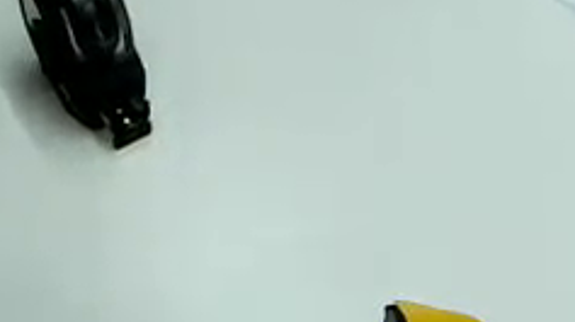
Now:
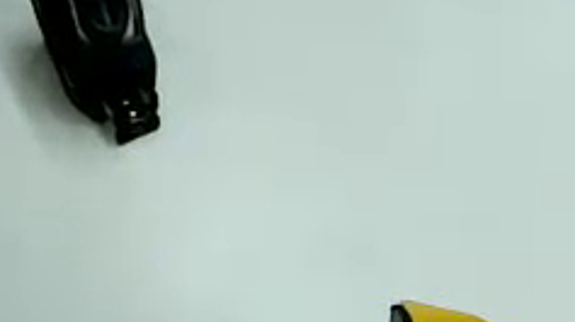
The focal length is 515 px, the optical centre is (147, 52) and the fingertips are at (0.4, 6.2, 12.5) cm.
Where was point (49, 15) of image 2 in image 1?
[45, 35]
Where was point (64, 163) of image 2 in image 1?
[62, 172]
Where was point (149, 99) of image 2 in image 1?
[140, 107]
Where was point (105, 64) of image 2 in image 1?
[99, 76]
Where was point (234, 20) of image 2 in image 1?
[213, 32]
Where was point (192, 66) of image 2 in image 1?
[180, 78]
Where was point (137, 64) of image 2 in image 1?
[128, 75]
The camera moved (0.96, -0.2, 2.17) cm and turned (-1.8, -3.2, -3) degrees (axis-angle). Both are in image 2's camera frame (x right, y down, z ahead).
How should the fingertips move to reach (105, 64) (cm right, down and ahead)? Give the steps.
Match in image 1: (99, 76)
Lens distortion: small
With the camera's turn undone = (99, 76) rotated by (1.8, 3.2, 3) degrees = (127, 58)
Parallax in x = 127 − 105 = 22 px
Pixels from centre = 127 − 147 = -20 px
Depth = (focal length × move right − pixels from centre × move ahead) ÷ parallax = (515 × 0.96 − (-20) × 2.17) ÷ 22 = (494.4 − (-43.4)) ÷ 22 = 537.8 ÷ 22 = 24.4 cm
Right of the camera = (x − centre x) × depth ÷ focal length = (105 − 147) × 24.4 ÷ 515 = -2.0 cm
Down from the camera = (y − centre y) × depth ÷ focal length = (64 − 52) × 24.4 ÷ 515 = 0.6 cm
From the fingertips = (right, down, depth) − fingertips = (-2.0, 0.6, 24.4) − (0.4, 6.2, 12.5) = (-2.4, -5.6, 11.9) cm
Would the fingertips close on that exact spot? no
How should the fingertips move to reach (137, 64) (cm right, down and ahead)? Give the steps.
Match in image 1: (128, 75)
Lens distortion: small
With the camera's turn undone = (128, 75) rotated by (1.8, 3.2, 3) degrees = (156, 59)
Parallax in x = 156 − 137 = 19 px
Pixels from centre = 156 − 147 = 9 px
Depth = (focal length × move right − pixels from centre × move ahead) ÷ parallax = (515 × 0.96 − 9 × 2.17) ÷ 19 = (494.4 − 19.53) ÷ 19 = 474.87 ÷ 19 = 25.0 cm
Right of the camera = (x − centre x) × depth ÷ focal length = (137 − 147) × 25.0 ÷ 515 = -0.5 cm
Down from the camera = (y − centre y) × depth ÷ focal length = (64 − 52) × 25.0 ÷ 515 = 0.6 cm
From the fingertips = (right, down, depth) − fingertips = (-0.5, 0.6, 25.0) − (0.4, 6.2, 12.5) = (-0.9, -5.6, 12.5) cm
Would the fingertips close on that exact spot? no
